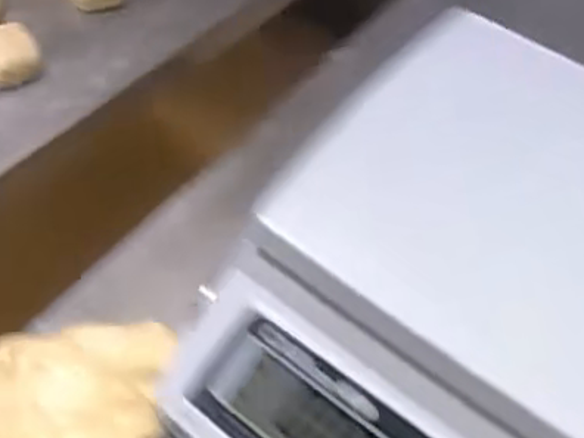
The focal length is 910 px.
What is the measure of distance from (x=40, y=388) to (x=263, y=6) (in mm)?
456

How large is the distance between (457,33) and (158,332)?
221 mm

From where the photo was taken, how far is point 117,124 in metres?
0.699

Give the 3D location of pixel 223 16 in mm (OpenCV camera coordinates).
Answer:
(-59, -173, 778)

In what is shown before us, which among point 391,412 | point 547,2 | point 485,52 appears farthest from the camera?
point 547,2

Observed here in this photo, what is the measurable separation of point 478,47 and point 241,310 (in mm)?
172

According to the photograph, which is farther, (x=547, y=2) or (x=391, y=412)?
(x=547, y=2)

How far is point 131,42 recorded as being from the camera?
770 millimetres

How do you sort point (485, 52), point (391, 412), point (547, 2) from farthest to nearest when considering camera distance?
point (547, 2) > point (485, 52) > point (391, 412)

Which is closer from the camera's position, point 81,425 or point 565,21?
point 81,425

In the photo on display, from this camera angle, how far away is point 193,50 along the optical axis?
0.753 metres

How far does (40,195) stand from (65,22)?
0.578 ft

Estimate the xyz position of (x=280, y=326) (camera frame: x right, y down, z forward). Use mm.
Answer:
(-6, 50, 429)

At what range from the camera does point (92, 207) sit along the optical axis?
70.0 centimetres

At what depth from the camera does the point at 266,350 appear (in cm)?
43.5

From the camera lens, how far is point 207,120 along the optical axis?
706mm

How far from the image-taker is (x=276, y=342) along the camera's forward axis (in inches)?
16.95

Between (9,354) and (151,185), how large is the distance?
0.245 meters

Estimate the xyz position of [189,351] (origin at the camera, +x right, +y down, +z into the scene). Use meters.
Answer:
(-0.051, 0.066, 0.449)

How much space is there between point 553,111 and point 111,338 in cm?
25.8

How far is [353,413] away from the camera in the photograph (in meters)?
0.420

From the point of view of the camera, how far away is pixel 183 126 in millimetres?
704
